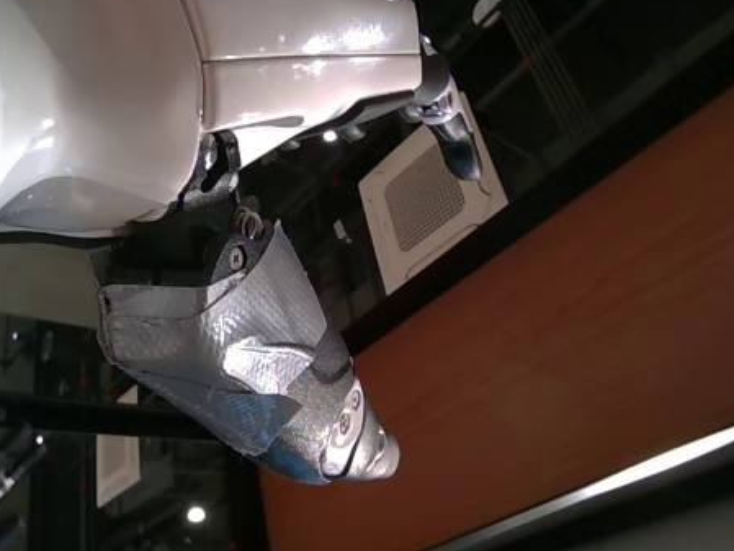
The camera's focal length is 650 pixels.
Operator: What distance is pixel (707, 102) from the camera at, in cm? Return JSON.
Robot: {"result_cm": 58.4}
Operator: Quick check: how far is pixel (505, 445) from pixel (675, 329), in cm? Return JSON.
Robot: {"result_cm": 20.4}
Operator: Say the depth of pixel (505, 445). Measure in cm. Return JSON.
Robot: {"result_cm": 66.7}
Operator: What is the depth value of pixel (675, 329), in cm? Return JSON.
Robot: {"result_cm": 57.1}
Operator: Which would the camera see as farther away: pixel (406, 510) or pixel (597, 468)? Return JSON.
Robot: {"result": "pixel (406, 510)"}
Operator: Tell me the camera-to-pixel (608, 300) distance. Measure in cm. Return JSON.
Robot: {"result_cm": 62.0}
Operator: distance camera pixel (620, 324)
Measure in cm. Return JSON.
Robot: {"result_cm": 60.7}
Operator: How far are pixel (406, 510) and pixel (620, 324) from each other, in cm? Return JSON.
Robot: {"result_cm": 32.4}
